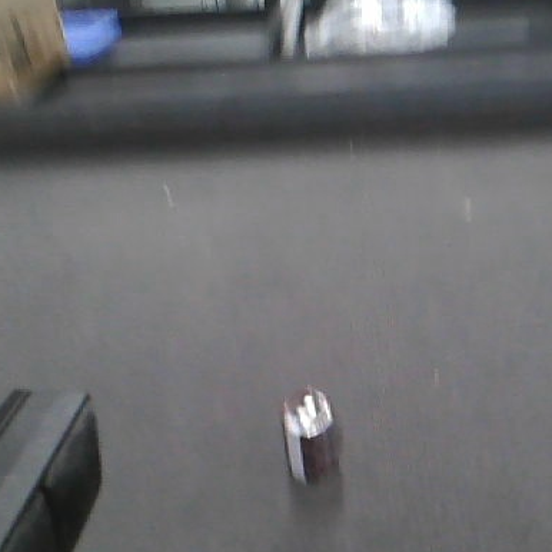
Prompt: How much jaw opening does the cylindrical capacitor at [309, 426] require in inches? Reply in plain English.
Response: The estimated width of the cylindrical capacitor at [309, 426] is 1.3 inches.

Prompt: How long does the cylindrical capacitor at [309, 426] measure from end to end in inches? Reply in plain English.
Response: At its longest, the cylindrical capacitor at [309, 426] measures roughly 2.0 inches.

